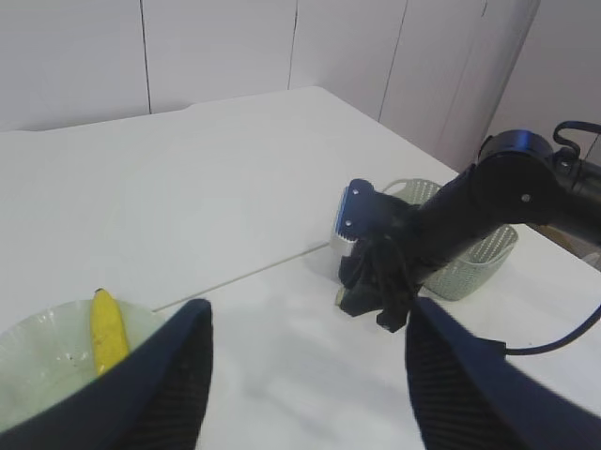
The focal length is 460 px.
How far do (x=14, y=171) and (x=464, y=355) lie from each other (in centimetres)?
96.3

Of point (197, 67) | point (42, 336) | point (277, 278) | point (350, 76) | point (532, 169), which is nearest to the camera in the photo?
point (532, 169)

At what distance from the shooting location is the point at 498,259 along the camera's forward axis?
686 mm

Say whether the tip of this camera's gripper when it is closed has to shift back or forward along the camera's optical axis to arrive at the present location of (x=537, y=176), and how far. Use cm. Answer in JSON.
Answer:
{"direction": "forward", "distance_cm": 27.3}

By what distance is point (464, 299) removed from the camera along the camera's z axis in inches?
28.78

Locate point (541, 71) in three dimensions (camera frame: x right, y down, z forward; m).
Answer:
(0.901, -0.520, 1.749)

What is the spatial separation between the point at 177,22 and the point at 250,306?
70.4cm

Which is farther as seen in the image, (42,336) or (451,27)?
(451,27)

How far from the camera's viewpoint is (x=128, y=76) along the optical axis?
41.45 inches

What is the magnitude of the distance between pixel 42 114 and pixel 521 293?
3.289 ft

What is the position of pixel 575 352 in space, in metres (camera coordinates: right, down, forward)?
(0.396, 0.206, 0.674)

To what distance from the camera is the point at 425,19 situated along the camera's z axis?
146.8cm

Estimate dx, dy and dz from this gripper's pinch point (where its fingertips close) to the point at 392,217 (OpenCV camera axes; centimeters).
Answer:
(9.2, -2.4, 35.7)

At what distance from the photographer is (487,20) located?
1637 mm

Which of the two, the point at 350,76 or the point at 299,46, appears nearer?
the point at 299,46

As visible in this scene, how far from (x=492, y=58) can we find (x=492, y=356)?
192.8 centimetres

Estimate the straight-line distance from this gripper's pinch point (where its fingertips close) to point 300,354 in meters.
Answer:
0.519

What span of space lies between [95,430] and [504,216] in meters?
0.411

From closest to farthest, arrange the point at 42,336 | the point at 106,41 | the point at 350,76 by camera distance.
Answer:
1. the point at 42,336
2. the point at 106,41
3. the point at 350,76

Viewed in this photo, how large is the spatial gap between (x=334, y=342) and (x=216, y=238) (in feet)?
0.897

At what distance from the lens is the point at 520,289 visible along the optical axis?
2.514ft

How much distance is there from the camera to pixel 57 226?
75.8cm

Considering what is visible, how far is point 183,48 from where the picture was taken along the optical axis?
3.564 ft

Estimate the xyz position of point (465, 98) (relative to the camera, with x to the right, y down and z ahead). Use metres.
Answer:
(0.648, -0.440, 1.835)

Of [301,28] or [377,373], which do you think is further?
[301,28]

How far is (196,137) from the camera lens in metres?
1.043

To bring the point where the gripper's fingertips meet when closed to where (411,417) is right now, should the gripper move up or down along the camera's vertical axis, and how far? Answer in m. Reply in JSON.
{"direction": "down", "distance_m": 0.219}
